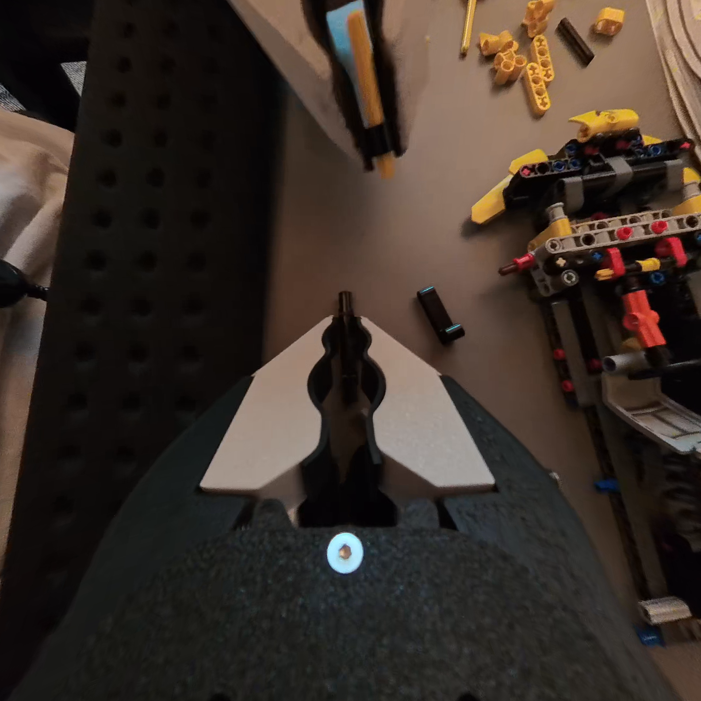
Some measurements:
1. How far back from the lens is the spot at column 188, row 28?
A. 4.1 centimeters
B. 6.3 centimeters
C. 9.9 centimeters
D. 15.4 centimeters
D.
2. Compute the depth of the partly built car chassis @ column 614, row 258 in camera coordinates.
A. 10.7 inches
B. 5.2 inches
B.
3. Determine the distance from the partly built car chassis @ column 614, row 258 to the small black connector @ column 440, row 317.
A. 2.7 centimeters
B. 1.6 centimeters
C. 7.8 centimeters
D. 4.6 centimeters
C.
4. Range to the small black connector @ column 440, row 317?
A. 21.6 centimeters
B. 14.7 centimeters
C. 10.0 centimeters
B.
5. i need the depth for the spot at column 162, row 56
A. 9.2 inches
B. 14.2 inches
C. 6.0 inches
C.
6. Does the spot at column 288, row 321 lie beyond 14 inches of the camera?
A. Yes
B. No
B.
